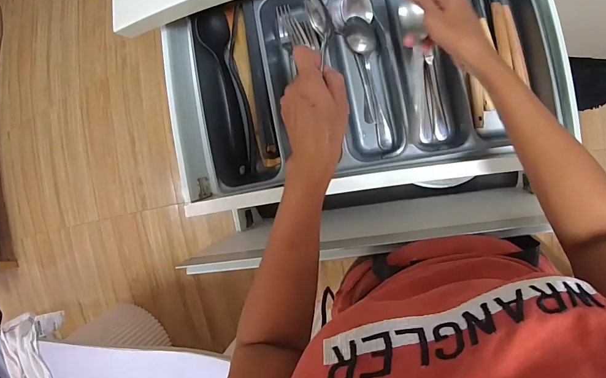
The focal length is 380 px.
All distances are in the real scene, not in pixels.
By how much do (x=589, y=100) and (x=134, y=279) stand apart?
195.0 cm

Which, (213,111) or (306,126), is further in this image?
(213,111)

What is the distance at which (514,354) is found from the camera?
15.7 centimetres

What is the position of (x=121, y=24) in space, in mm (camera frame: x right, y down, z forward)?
(-243, -226, 429)

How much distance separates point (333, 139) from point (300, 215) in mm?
80

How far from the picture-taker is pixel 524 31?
0.436 meters

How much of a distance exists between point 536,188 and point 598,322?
0.189m

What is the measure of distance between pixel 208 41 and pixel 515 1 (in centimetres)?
44.9

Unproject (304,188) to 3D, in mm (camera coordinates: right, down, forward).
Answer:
(1, 0, 363)

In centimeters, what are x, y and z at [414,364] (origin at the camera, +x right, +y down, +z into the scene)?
(6.2, 9.7, 18.8)

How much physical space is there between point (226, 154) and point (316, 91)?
0.746 ft

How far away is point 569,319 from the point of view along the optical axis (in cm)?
15.8

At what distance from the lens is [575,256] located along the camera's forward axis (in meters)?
0.277

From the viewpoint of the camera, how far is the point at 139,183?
146.6cm

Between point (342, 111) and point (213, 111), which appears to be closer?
point (342, 111)

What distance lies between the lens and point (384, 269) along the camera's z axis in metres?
0.406

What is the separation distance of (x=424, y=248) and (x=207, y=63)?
392mm

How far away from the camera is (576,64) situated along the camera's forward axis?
101.8 centimetres

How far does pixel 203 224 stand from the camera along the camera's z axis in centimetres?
136.0

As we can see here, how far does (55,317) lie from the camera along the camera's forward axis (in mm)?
797
